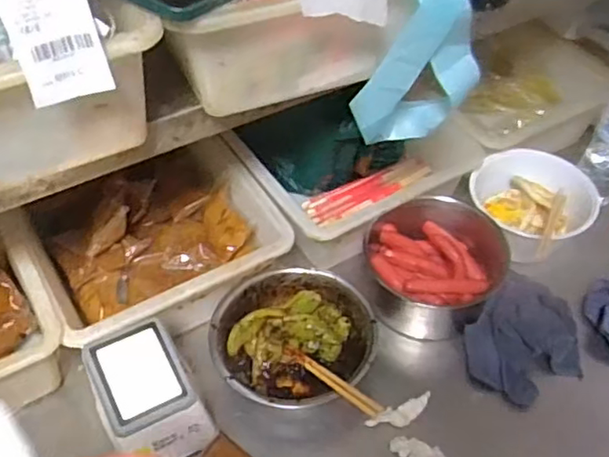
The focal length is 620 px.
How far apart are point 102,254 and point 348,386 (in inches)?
14.08

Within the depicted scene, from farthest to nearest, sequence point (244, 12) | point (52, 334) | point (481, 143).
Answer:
point (481, 143) → point (52, 334) → point (244, 12)

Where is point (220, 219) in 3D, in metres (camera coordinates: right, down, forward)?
(-0.104, -0.011, 0.786)

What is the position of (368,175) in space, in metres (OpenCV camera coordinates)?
(0.091, -0.073, 0.880)

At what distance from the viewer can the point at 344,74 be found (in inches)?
23.68

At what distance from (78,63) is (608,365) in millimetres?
650

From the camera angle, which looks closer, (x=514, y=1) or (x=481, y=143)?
(x=514, y=1)

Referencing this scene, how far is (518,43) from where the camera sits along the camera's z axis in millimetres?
1084

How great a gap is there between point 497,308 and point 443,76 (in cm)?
30.4

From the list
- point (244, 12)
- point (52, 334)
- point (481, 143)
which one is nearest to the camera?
point (244, 12)

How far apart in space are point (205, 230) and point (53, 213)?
186 mm

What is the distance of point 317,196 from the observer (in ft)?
2.825

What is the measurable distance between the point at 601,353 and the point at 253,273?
17.15 inches

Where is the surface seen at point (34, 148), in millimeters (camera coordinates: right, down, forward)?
(-206, -61, 491)

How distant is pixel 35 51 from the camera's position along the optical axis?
41.3 cm

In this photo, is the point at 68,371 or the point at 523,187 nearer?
the point at 68,371

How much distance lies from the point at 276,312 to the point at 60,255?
0.927 ft

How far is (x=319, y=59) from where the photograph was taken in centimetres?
57.3

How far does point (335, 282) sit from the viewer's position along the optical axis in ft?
2.442

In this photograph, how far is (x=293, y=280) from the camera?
769 millimetres

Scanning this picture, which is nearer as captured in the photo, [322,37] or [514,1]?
[322,37]

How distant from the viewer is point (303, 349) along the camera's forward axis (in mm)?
735

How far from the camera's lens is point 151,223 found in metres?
0.819
